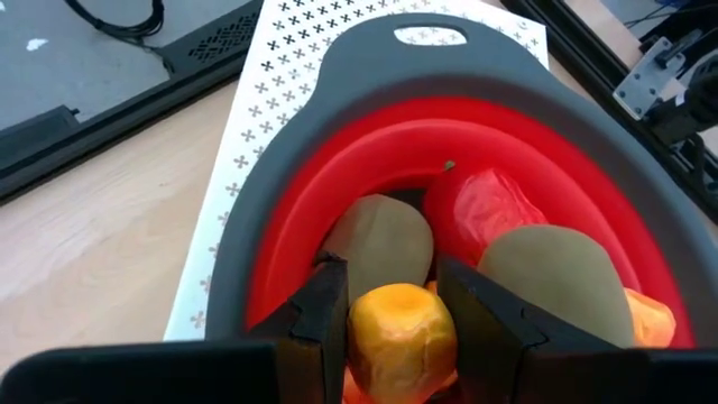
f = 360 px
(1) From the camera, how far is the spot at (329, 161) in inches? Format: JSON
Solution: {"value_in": 5.6}
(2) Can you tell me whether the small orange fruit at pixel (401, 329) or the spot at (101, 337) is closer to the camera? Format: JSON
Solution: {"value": "small orange fruit at pixel (401, 329)"}
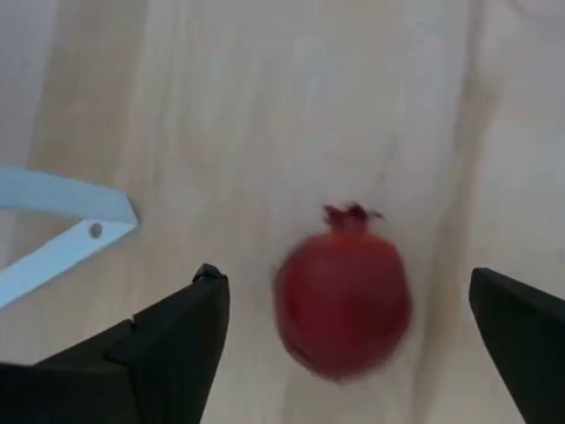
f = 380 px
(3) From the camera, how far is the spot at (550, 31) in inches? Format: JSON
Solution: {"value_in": 5.2}
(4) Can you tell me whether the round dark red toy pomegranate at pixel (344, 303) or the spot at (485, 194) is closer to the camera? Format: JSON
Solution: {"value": "round dark red toy pomegranate at pixel (344, 303)"}
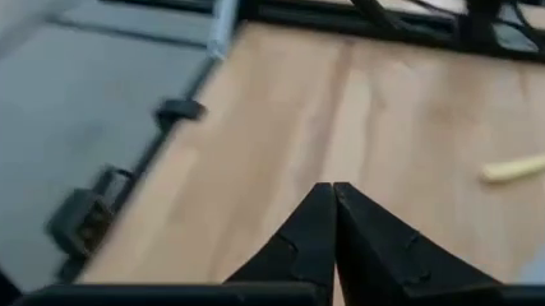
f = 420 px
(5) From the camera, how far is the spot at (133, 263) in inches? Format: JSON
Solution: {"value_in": 15.1}
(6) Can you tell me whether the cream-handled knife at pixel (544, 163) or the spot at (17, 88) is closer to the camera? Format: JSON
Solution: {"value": "cream-handled knife at pixel (544, 163)"}
